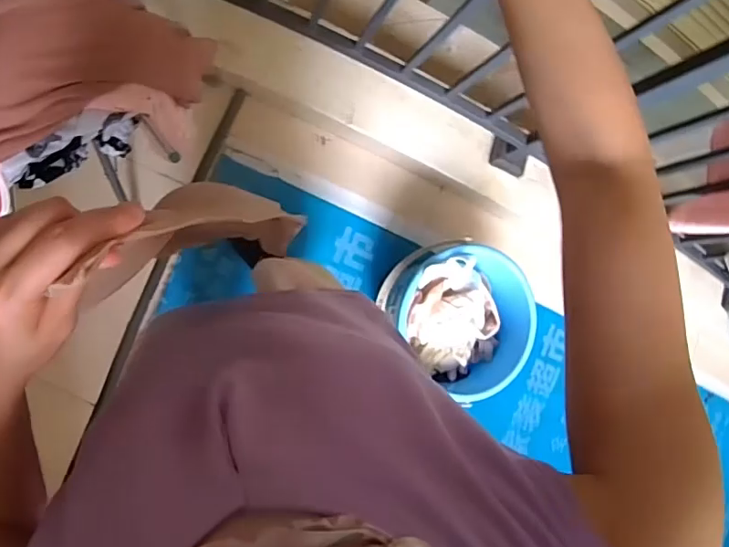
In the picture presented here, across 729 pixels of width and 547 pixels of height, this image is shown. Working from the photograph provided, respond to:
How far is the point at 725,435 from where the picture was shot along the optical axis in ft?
6.42

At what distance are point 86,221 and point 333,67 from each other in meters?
1.18

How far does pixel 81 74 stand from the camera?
0.47m

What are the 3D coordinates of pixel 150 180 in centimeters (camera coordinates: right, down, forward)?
(-52.1, -22.4, 129.1)

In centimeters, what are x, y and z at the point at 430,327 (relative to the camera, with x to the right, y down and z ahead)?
(14.1, 11.6, 119.5)

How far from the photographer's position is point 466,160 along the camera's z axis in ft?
4.71

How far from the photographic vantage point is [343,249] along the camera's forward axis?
1417mm

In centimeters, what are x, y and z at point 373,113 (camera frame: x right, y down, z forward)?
(2.8, -39.0, 134.6)

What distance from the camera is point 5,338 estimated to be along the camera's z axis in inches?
8.55

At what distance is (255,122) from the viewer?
4.424 ft

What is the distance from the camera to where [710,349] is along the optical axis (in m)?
1.77

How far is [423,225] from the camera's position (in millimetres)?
1477

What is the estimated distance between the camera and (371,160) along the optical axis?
1420 mm
